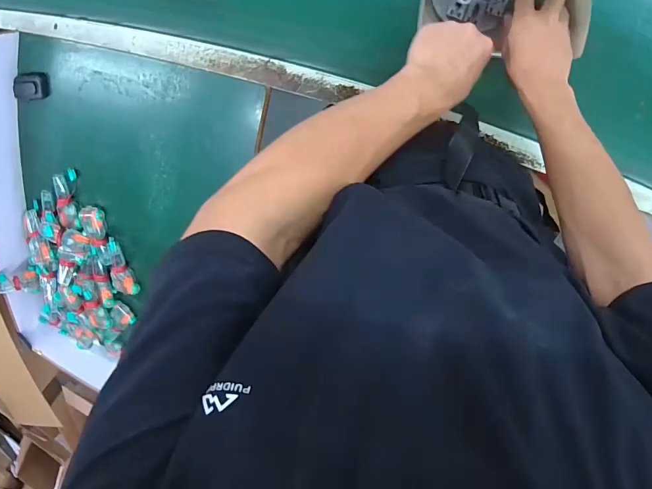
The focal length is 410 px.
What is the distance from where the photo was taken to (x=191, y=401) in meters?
0.18

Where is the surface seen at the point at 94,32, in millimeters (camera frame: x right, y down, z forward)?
(-407, -338, 534)

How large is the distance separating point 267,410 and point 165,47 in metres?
0.56

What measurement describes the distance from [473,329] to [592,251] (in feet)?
0.62

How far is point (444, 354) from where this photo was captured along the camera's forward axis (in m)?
0.19

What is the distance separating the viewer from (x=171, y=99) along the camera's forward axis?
0.58m

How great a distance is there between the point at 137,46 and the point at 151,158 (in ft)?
0.64

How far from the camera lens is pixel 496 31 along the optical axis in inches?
17.50

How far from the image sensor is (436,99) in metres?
0.35

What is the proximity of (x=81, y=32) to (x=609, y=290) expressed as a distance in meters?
0.82

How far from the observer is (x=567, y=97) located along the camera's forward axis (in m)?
0.34

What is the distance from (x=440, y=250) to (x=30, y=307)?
3.589 feet

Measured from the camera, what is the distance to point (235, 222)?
28.1cm

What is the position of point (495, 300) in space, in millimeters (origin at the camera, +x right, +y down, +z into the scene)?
(96, 34, 216)

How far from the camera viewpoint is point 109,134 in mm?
631

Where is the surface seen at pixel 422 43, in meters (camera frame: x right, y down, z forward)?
(0.099, -0.208, 0.374)

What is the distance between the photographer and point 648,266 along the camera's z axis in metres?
0.26
